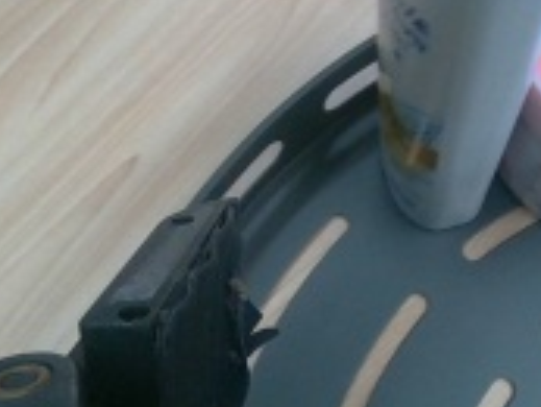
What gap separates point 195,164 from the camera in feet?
0.867

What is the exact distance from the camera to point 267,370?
0.231 m

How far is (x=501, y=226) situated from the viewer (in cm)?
23.4

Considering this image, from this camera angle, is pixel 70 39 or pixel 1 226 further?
pixel 70 39

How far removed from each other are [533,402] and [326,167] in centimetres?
11.0

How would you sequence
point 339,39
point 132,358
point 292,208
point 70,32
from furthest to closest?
point 70,32 → point 339,39 → point 292,208 → point 132,358

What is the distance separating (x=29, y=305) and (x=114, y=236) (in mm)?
38

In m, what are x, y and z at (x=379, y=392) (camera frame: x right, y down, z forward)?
(0.037, 0.063, 0.223)

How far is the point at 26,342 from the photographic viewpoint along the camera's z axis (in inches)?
9.88

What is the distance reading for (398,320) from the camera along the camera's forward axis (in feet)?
0.753

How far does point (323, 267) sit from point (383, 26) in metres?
0.106

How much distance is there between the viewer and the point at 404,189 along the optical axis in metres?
0.218

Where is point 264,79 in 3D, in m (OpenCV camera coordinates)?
(-0.001, -0.048, 0.272)

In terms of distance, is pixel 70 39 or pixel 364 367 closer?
pixel 364 367

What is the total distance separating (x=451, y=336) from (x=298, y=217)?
2.71 inches

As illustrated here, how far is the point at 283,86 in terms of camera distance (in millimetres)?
270

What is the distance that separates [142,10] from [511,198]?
0.168 m

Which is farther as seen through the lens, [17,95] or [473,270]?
[17,95]

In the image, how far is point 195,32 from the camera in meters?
0.284

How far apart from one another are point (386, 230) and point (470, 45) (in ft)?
0.392

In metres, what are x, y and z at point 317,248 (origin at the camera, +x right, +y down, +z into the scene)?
(0.017, 0.016, 0.243)

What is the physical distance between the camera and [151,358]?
0.073 m

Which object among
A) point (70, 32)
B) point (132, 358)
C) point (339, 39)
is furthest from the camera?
point (70, 32)
